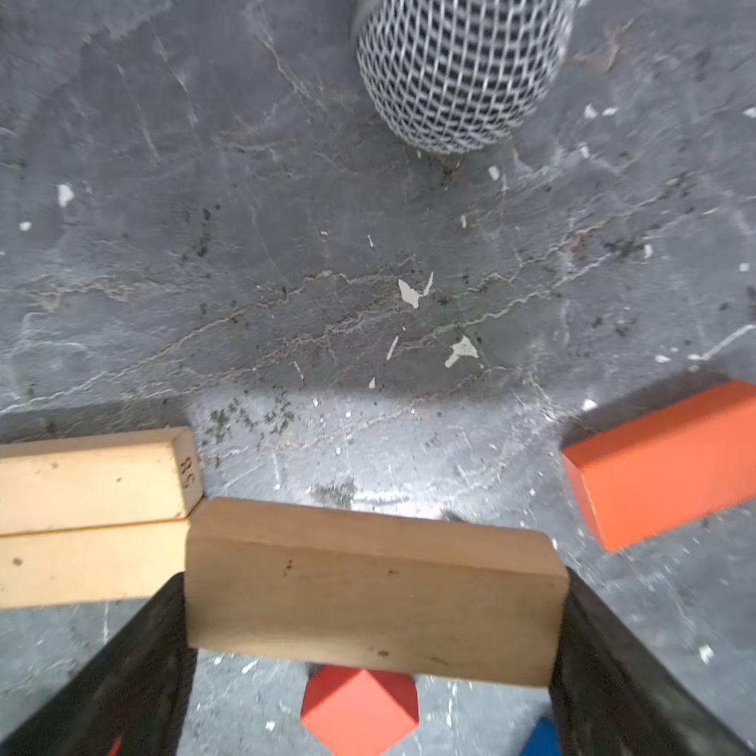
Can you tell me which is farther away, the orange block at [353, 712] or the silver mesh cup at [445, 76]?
The orange block.

